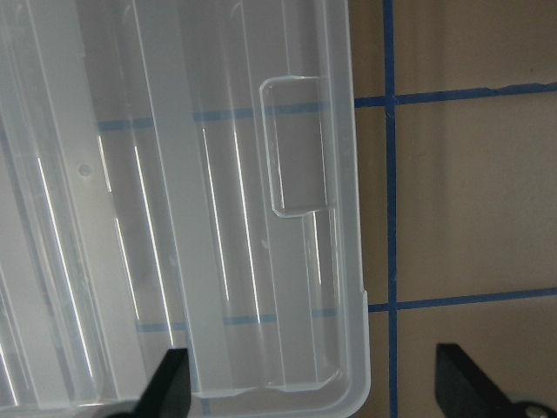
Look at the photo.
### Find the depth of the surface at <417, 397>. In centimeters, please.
52.0 cm.

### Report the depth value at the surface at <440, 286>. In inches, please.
18.8 in, roughly.

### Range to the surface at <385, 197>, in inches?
Roughly 17.7 in.

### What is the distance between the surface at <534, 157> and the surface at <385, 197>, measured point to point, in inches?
My estimate is 6.6 in.

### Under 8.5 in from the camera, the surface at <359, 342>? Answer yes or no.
No.

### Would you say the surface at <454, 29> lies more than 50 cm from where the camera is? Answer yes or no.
No.

